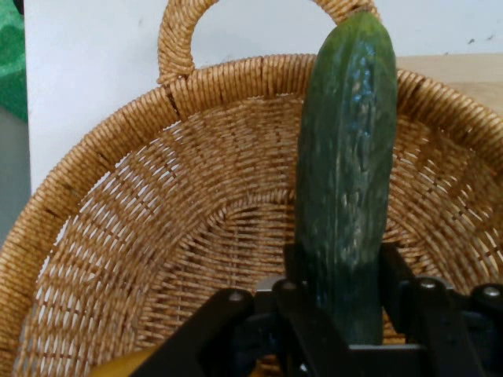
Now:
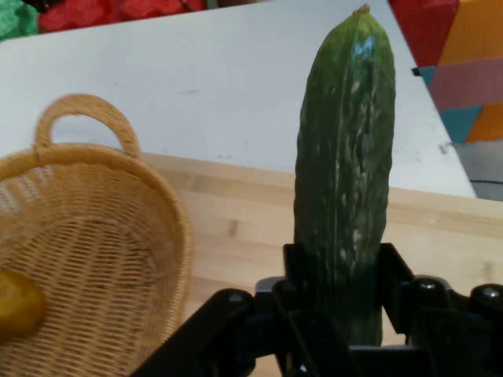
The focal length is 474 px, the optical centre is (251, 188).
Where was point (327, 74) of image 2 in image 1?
moved
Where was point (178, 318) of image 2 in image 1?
out of view
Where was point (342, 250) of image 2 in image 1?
moved
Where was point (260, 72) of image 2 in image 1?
out of view
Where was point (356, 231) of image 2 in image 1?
moved
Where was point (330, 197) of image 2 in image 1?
moved
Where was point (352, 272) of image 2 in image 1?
moved
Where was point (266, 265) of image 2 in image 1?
out of view
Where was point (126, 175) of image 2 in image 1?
hidden
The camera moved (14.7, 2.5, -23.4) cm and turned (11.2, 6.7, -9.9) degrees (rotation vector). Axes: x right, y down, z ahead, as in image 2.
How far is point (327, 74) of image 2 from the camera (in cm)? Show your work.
In image 1: it moved, so can't triangulate
Estimated depth ≈ 15.4 cm
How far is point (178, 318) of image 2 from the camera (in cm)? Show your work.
In image 1: out of view, so can't triangulate
Estimated depth ≈ 37.1 cm
